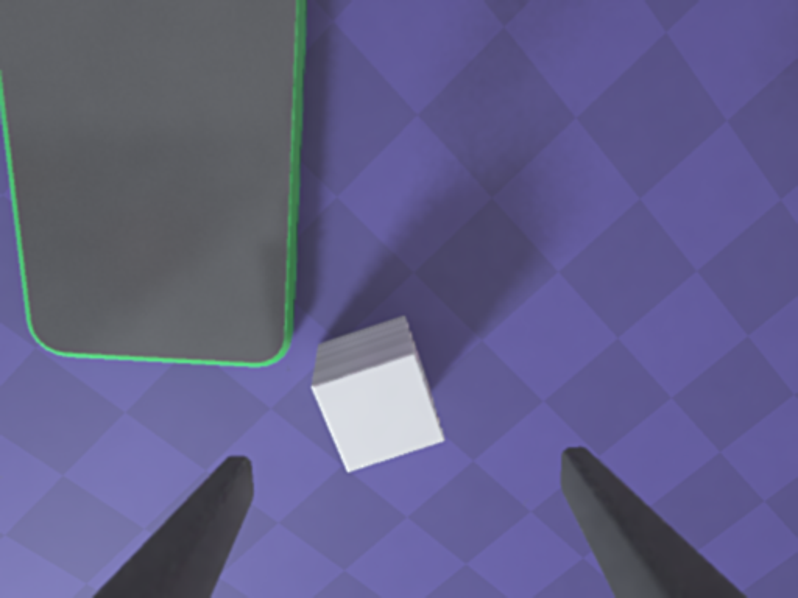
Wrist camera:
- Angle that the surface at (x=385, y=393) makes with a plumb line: 90 deg
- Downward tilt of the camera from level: 71 deg
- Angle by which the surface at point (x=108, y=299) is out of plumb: 90 deg
